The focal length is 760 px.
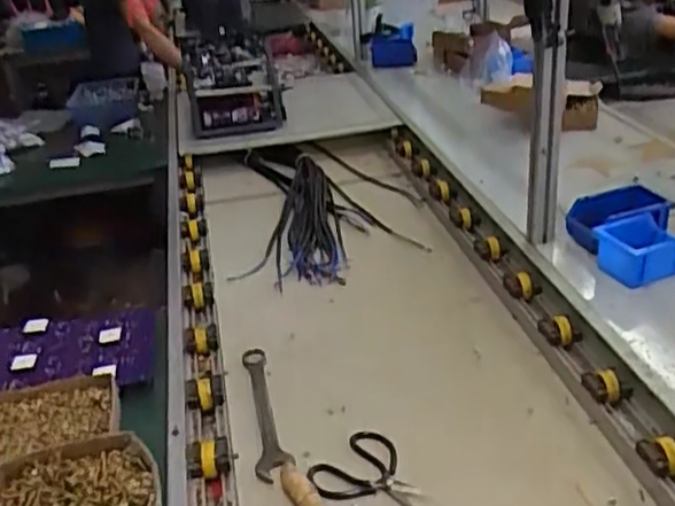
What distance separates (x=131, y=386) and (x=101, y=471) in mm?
226

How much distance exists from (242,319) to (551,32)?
29.46 inches

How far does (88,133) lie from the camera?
86.78 inches

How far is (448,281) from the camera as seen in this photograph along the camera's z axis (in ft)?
4.830

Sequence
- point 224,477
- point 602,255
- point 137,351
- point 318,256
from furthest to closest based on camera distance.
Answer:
point 318,256
point 602,255
point 137,351
point 224,477

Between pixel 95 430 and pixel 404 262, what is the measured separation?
2.521ft

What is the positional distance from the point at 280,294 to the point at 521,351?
480 mm

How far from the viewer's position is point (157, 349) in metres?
1.140

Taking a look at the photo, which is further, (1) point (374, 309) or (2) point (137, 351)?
(1) point (374, 309)

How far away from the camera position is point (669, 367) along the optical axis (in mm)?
1063

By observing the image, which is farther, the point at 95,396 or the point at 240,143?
the point at 240,143

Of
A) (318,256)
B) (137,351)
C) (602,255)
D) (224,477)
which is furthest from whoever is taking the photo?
(318,256)

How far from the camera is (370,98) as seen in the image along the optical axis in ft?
9.480

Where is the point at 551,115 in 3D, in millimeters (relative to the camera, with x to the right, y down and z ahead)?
(416, -268, 1475)

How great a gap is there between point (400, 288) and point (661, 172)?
0.745 metres

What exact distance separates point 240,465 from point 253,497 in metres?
0.063

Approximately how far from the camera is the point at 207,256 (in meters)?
1.531

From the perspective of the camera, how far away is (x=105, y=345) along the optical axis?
3.756 feet

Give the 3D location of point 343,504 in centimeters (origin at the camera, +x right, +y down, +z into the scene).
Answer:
(0.8, 31.7, 95.8)

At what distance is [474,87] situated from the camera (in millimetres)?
2686

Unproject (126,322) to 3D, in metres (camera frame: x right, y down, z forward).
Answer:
(-0.321, 0.107, 1.176)

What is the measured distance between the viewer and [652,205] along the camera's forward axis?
1.373 metres

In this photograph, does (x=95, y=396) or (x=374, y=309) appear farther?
(x=374, y=309)
